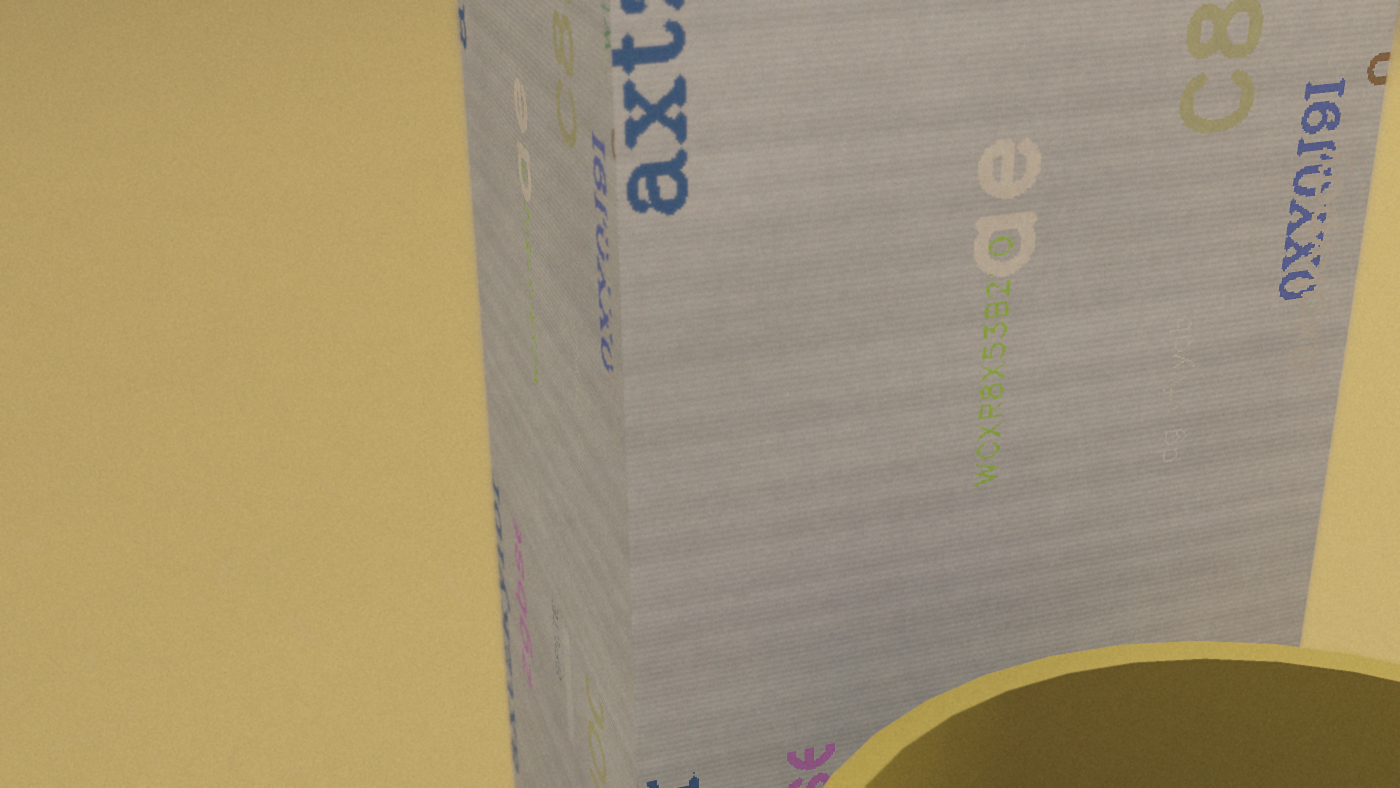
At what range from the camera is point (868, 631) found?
0.169 m

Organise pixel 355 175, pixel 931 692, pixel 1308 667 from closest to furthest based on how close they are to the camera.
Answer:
pixel 1308 667 < pixel 931 692 < pixel 355 175

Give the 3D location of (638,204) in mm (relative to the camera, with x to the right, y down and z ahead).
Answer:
(-5, -16, 143)

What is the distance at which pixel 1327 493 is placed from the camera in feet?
1.332

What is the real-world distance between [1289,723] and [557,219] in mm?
84

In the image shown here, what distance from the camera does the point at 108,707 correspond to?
0.331 metres

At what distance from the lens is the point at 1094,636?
178mm

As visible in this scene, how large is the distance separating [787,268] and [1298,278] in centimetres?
5.5

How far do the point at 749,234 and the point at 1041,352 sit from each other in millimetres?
34

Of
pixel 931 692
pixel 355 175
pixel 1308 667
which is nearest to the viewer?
pixel 1308 667

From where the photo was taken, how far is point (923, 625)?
0.560 ft

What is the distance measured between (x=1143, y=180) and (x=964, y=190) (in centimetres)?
1.9

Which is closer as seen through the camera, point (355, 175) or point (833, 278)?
point (833, 278)

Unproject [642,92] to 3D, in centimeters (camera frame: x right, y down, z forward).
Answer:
(-0.5, -2.5, 14.0)

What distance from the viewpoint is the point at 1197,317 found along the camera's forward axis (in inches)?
6.54

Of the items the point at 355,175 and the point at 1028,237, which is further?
the point at 355,175

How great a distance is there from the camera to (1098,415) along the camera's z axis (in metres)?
0.167

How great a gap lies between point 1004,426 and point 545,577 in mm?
64

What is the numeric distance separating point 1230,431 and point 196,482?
30.7 cm

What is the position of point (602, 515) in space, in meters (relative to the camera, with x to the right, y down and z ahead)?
(-0.010, 0.012, 0.166)

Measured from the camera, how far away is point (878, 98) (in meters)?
0.146

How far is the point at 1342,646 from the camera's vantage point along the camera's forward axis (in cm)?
34.5
